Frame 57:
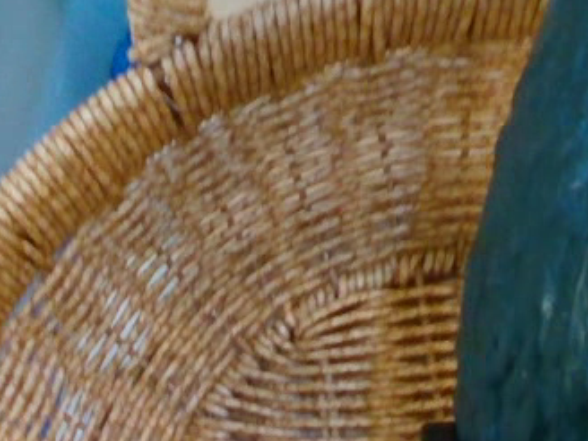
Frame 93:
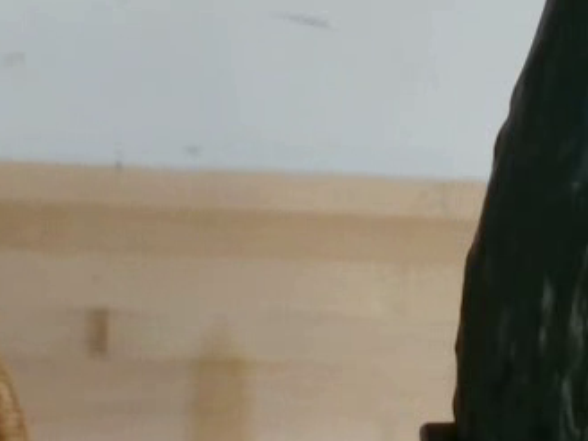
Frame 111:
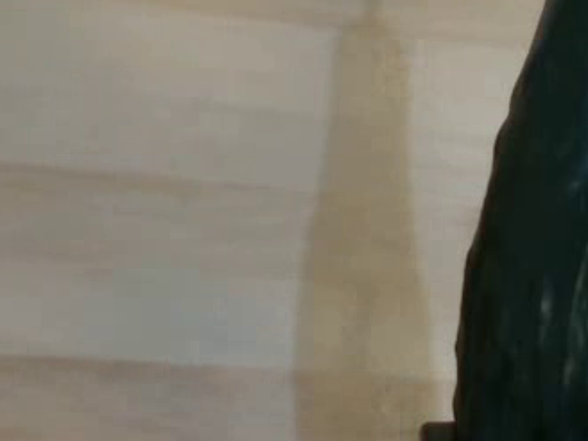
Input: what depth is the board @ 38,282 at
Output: I'd estimate 0.270 meters.
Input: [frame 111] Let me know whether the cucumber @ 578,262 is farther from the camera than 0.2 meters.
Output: No.
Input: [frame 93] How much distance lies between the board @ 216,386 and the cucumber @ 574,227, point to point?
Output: About 0.291 meters.
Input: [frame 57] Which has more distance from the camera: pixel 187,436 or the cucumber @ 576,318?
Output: The farther one is pixel 187,436.
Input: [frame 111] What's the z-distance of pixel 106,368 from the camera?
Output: 0.265 meters.
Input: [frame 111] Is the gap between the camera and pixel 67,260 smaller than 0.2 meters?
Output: No.
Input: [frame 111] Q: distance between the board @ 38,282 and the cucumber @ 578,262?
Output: Somewhere around 0.156 meters.
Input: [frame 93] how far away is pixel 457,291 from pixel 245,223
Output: Around 0.097 meters.
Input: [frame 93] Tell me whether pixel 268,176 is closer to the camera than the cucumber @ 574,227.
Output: No.
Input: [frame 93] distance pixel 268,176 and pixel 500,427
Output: Around 0.337 meters, point to point.
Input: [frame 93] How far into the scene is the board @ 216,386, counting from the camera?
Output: The board @ 216,386 sits about 0.428 meters away.
